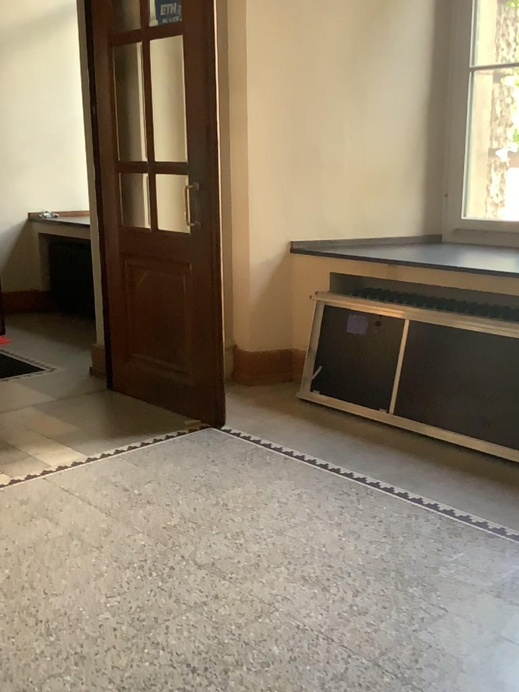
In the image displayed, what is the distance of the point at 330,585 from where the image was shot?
113 inches

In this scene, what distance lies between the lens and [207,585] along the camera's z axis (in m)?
2.89

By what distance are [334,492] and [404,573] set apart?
0.78 meters

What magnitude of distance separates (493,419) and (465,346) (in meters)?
0.41

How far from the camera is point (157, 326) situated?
15.8 ft

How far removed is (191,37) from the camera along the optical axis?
424 centimetres

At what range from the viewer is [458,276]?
455cm

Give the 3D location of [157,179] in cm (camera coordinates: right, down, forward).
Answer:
(-58, -95, 469)

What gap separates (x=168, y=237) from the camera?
465cm

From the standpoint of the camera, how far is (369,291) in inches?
192

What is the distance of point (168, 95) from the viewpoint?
4545 millimetres

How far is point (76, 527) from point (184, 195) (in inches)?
77.1

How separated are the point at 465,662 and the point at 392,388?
232cm

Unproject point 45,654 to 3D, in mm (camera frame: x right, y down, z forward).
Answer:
(-642, 926, 2485)

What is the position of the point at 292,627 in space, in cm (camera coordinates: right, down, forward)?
(10, 90, 262)

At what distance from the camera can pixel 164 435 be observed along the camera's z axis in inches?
175

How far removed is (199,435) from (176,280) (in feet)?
2.89
